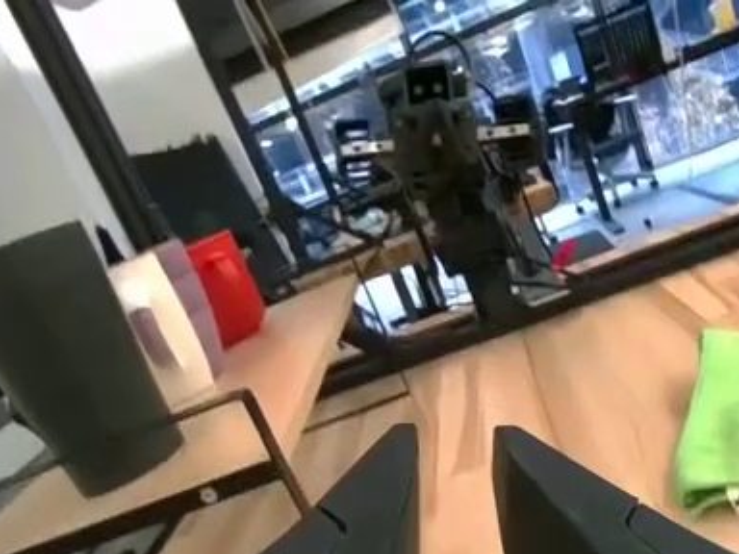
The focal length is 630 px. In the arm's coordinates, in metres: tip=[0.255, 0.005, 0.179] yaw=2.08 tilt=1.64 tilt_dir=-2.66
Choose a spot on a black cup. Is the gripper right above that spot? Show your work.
Black cup: at (68, 356)
Where the gripper would land: below the picture
Error right in the picture ≈ -0.175 m
Error up in the picture ≈ 0.179 m
Picture right, in the arm's axes = (cos(yaw), sin(yaw)) = (cos(2.08), sin(2.08)) = (-0.487, 0.873)
Picture up, in the arm's axes = (-sin(yaw), cos(yaw)) = (-0.873, -0.487)
Move = error right × picture right + error up × picture up = -0.175 × (-0.487, 0.873) + 0.179 × (-0.873, -0.487) = (-0.071, -0.240) m
Goal = tip + move = (0.255, 0.005) + (-0.071, -0.240) = (0.184, -0.235) m
Length of the move = √((-0.071)² + (-0.240)²) = 0.250 m
Lined up (within 0.02 m)? 0.250 ≥ 0.02, so no
